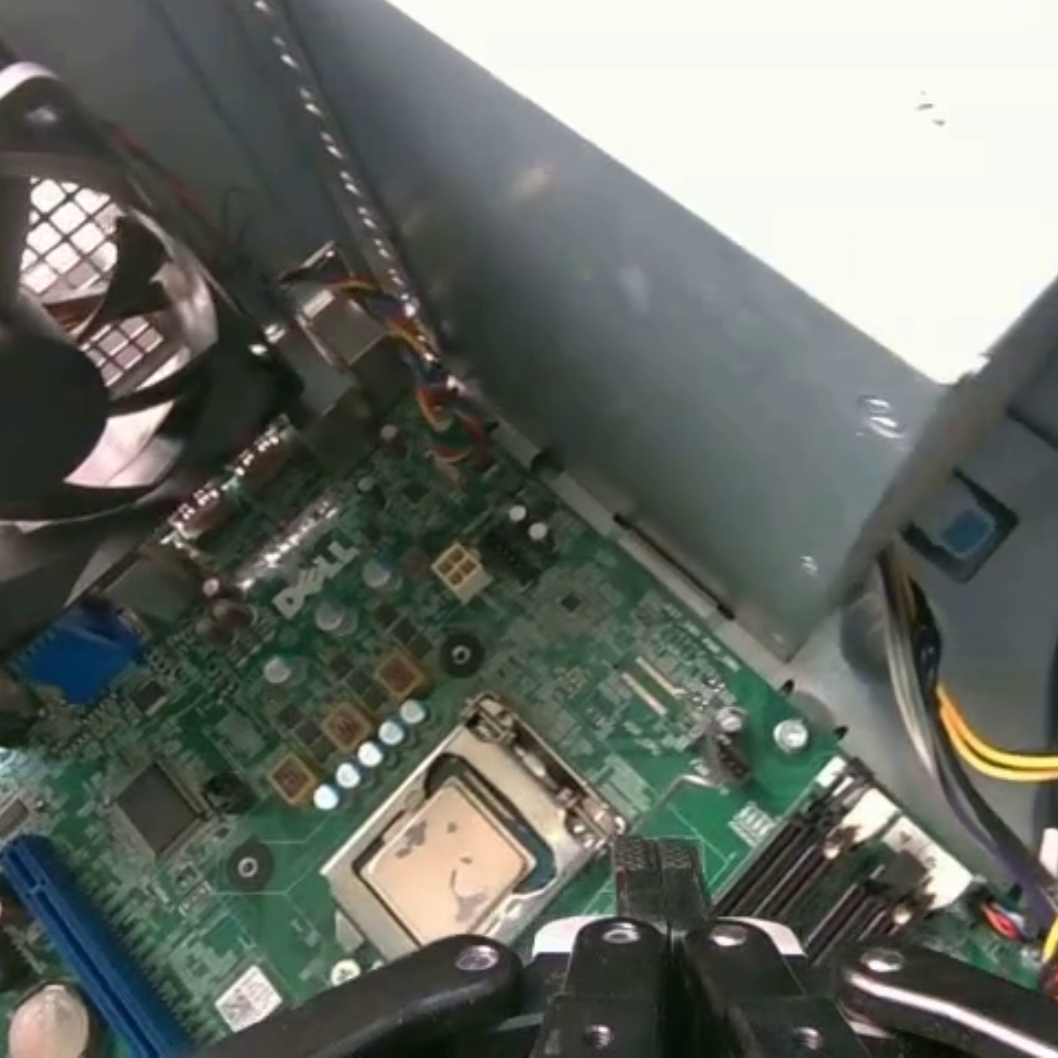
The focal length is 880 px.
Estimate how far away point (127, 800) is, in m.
0.228
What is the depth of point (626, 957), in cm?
10.4
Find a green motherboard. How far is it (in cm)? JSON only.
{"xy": [407, 604], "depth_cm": 24.1}
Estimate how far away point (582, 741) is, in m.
0.225
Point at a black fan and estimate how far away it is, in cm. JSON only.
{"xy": [34, 473], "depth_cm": 16.5}
